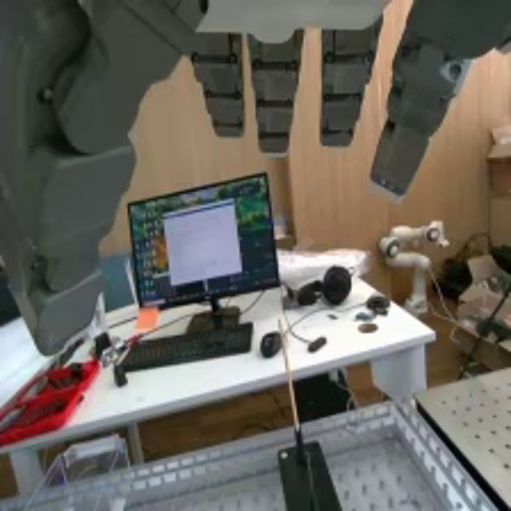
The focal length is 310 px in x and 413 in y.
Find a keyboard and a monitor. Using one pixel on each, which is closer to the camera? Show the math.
Keyboard: pixel (174, 350), depth ≈ 101.8 cm
Monitor: pixel (213, 242), depth ≈ 114.3 cm
Depths: 101.8 < 114.3
Answer: keyboard
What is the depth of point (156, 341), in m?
1.095
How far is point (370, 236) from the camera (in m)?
2.748
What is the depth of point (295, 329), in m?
1.017
